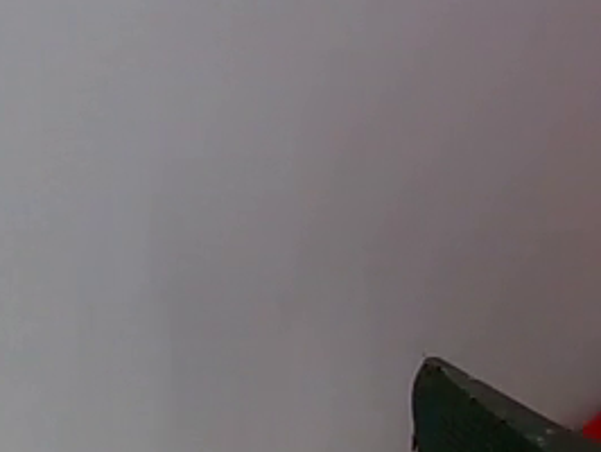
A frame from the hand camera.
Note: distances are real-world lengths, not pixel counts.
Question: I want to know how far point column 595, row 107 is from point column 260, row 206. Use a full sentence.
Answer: The distance from point column 595, row 107 to point column 260, row 206 is 10.6 centimetres.

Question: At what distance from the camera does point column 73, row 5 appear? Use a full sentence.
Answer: Point column 73, row 5 has a depth from the camera of 22.0 centimetres.

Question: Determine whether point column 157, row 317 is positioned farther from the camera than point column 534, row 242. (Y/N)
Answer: N

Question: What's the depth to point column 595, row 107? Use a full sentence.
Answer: The distance between the lens and point column 595, row 107 is 27.3 centimetres.

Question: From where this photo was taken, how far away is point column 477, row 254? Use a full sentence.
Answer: Point column 477, row 254 sits 26.0 centimetres from the camera.

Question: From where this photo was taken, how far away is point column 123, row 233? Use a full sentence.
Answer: The distance between the lens and point column 123, row 233 is 22.3 centimetres.

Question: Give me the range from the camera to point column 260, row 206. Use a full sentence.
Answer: The z-distance from the camera to point column 260, row 206 is 23.7 centimetres.

